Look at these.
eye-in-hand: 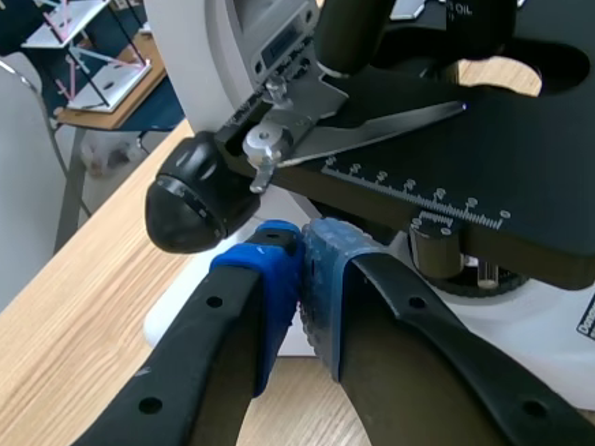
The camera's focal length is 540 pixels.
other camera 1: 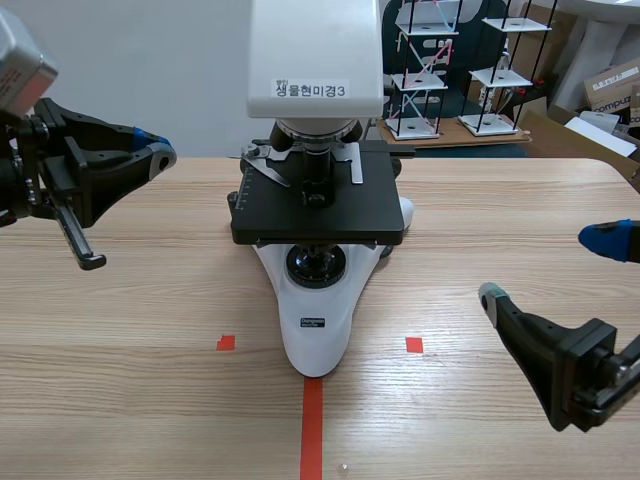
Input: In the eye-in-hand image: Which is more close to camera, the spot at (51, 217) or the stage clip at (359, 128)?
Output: the stage clip at (359, 128)
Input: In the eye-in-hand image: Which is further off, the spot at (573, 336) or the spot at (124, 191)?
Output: the spot at (124, 191)
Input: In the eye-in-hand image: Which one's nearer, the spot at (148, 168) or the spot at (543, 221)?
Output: the spot at (543, 221)
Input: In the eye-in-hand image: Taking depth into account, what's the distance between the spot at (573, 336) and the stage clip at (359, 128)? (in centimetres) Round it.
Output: 15cm
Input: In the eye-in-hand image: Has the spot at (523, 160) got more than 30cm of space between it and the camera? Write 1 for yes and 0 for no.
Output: 0
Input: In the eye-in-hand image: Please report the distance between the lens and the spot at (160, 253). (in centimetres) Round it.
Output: 44cm
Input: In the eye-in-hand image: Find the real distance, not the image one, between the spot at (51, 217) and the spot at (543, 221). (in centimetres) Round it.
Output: 148cm
